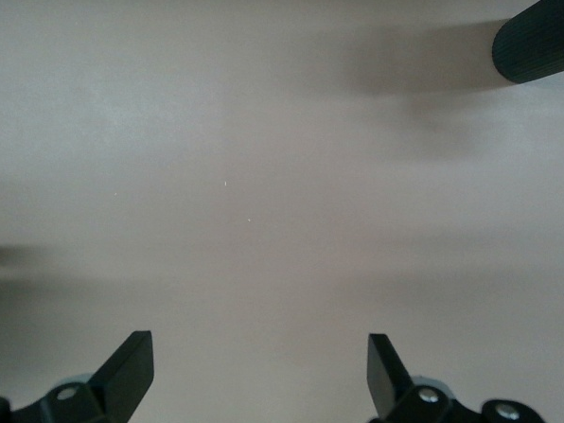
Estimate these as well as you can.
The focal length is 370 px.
The spot at (81, 396) appears at a camera distance of 0.108 m.
The spot at (132, 167) appears at a camera distance of 0.570 m.
The spot at (10, 243) appears at a camera distance of 0.592 m.
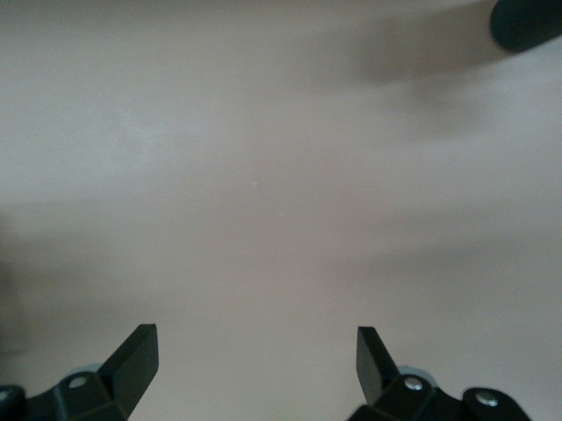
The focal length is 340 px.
The spot at (309, 224) appears at a camera distance of 0.579 m.
The spot at (404, 360) appears at a camera distance of 0.617 m.
The spot at (437, 115) appears at a camera distance of 0.550 m.
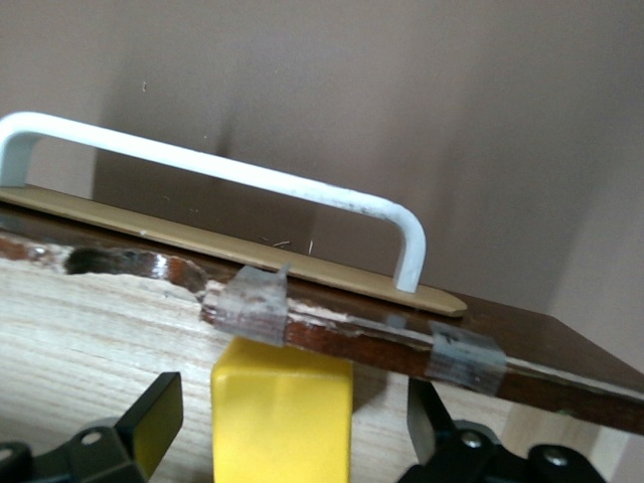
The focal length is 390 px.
The spot at (589, 353) appears at a camera distance of 0.127 m.
The spot at (330, 349) appears at a camera distance of 0.109 m.
The spot at (309, 196) appears at a camera distance of 0.134 m.
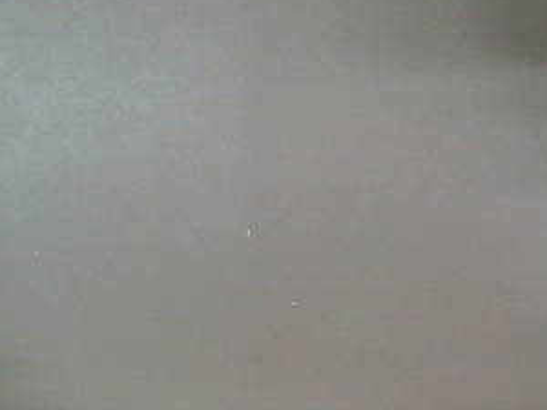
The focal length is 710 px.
The spot at (544, 206) appears at a camera distance of 0.545 m.
The spot at (440, 325) appears at a camera distance of 0.560 m.
The spot at (513, 394) appears at a camera distance of 0.553 m.
